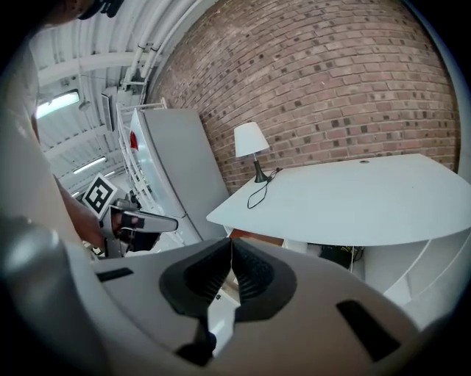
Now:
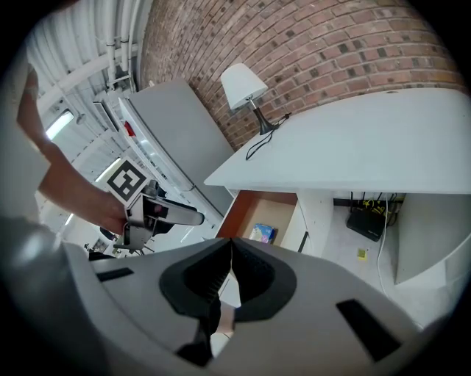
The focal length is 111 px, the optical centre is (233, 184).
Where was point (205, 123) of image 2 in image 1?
[206, 158]
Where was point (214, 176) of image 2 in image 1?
[214, 214]
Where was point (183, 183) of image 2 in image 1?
[177, 209]
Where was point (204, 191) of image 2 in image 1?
[193, 219]
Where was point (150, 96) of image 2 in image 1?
[164, 119]
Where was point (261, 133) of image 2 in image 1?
[256, 181]
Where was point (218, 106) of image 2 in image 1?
[220, 145]
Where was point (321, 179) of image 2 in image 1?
[303, 235]
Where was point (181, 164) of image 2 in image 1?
[178, 192]
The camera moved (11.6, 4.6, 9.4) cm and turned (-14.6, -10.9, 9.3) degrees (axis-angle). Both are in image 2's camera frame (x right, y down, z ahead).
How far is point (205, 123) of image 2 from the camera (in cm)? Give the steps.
Match in image 1: (206, 158)
Lens distortion: too large to triangulate
Estimated depth ≈ 85.3 cm
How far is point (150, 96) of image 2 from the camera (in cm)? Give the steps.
Match in image 1: (164, 119)
Lens distortion: too large to triangulate
Estimated depth ≈ 56.6 cm
